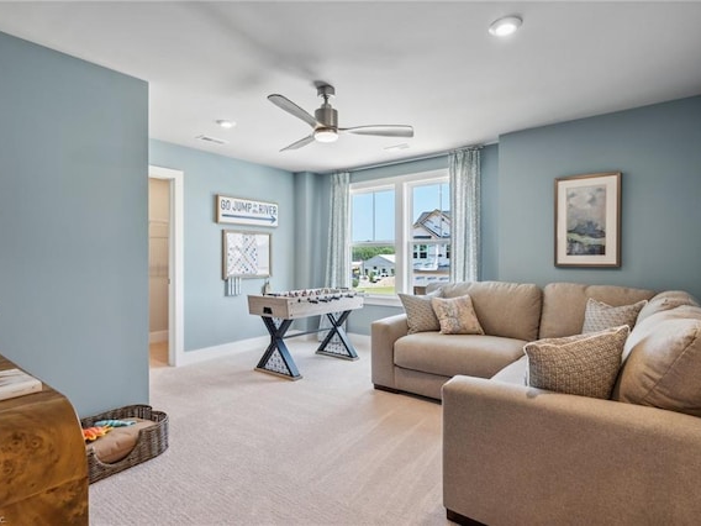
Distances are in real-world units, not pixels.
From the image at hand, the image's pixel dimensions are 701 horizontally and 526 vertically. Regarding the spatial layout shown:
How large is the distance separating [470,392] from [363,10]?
1.93 metres

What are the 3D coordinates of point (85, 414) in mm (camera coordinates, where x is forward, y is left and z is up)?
(2612, 1727, -988)

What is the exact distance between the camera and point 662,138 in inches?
128

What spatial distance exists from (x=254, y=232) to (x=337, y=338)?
180 cm

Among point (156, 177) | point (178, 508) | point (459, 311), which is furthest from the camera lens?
point (156, 177)

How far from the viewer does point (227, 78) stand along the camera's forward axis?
2.80 m

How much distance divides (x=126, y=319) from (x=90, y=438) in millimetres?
811

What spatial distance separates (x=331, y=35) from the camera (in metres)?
2.25

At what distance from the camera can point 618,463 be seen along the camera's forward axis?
4.45 ft

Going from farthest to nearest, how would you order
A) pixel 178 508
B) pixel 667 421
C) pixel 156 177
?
pixel 156 177, pixel 178 508, pixel 667 421

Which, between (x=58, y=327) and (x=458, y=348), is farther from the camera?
(x=458, y=348)

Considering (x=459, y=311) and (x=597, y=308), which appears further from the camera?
(x=459, y=311)

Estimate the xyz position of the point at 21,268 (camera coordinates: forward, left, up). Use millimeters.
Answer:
(2360, 1934, -33)

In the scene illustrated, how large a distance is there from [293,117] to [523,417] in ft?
9.92

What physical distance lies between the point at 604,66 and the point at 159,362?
5.04 meters

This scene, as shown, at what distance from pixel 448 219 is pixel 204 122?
294 cm

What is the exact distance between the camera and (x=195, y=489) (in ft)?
6.83

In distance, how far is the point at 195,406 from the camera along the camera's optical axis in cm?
322

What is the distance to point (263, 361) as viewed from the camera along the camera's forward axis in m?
4.23

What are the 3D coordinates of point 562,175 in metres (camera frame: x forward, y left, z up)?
(3.73, -2.02, 0.83)

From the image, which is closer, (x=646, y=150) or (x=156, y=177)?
(x=646, y=150)

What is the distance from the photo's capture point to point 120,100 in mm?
2774

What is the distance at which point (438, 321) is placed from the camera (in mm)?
3703
